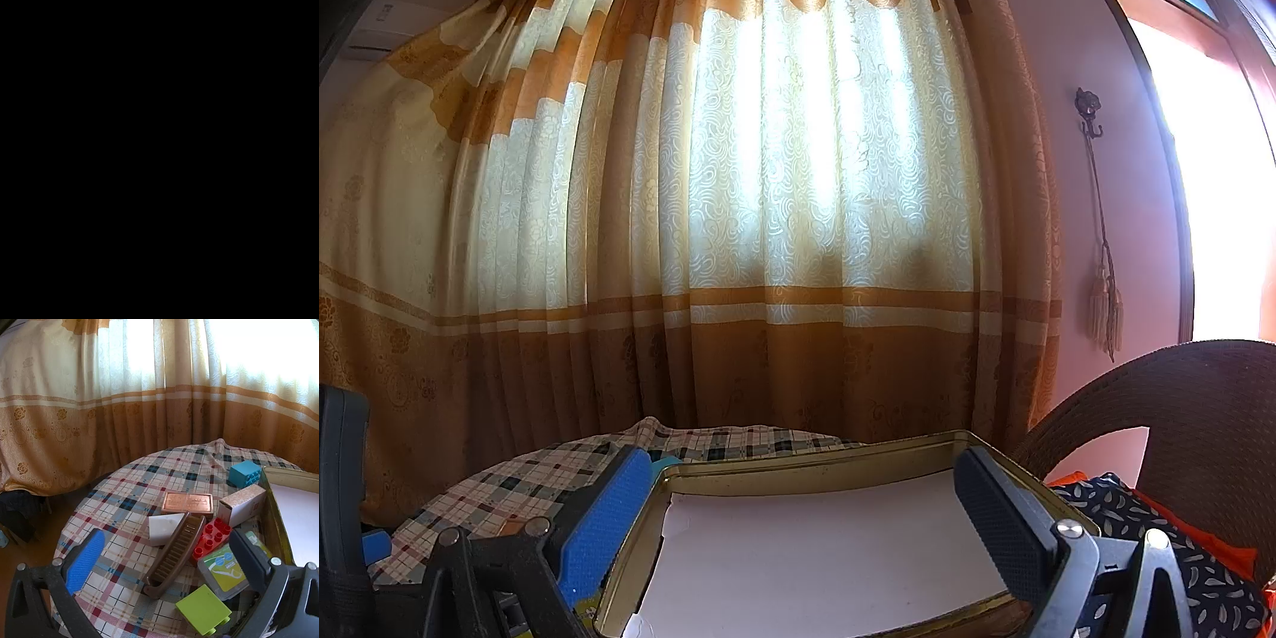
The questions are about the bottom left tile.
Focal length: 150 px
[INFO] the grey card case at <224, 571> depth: 11 cm
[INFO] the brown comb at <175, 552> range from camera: 13 cm
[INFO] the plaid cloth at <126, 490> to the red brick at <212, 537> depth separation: 10 cm
